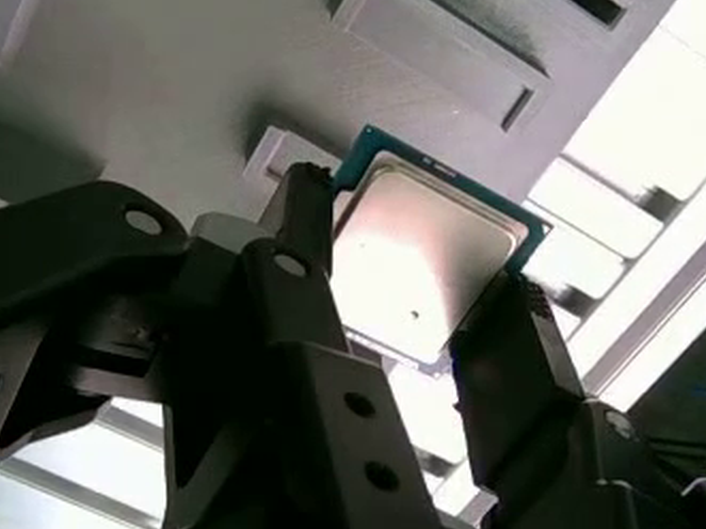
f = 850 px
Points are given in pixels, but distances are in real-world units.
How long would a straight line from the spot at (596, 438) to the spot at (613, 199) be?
0.156 m
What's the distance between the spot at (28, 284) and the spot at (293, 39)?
0.149 m
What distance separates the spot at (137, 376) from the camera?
0.115 m
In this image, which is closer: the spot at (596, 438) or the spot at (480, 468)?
the spot at (596, 438)
